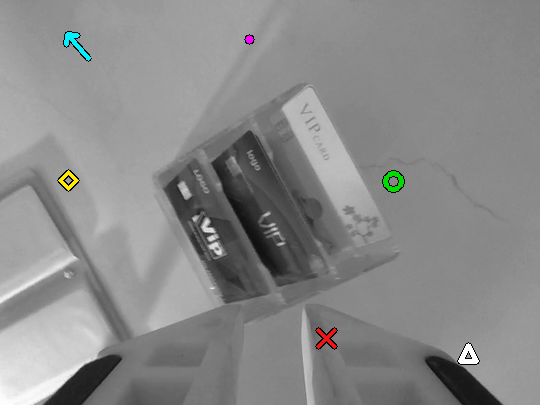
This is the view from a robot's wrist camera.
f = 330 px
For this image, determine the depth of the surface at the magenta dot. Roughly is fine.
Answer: Estimated at 23 cm.
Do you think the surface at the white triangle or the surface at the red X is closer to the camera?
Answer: Should be the surface at the red X.
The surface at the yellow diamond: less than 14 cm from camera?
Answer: No.
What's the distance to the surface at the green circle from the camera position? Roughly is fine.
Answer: It's about 23 cm away.
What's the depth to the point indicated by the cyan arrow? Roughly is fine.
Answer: Close to 24 cm.
